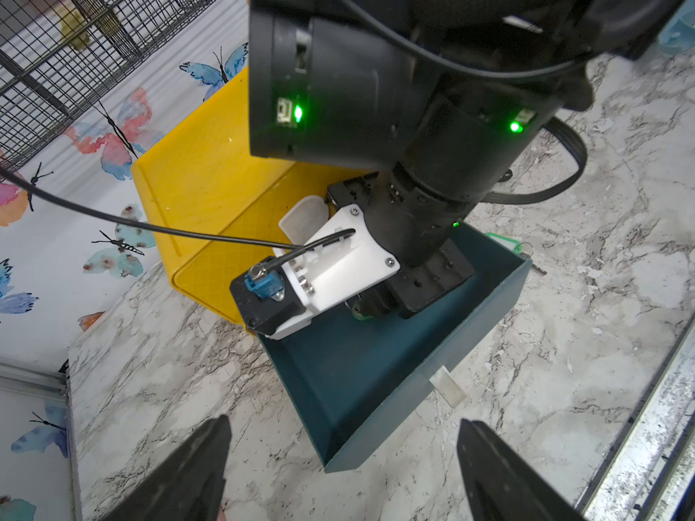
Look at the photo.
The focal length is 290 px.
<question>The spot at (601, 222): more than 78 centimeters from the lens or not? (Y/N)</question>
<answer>N</answer>
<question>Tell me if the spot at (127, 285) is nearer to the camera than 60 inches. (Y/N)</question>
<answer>Y</answer>
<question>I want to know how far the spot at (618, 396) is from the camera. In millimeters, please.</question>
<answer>Roughly 247 millimeters.</answer>
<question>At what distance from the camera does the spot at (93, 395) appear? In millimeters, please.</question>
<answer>467 millimeters.</answer>
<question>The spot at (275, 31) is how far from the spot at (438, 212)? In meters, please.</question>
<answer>The distance is about 0.091 meters.</answer>
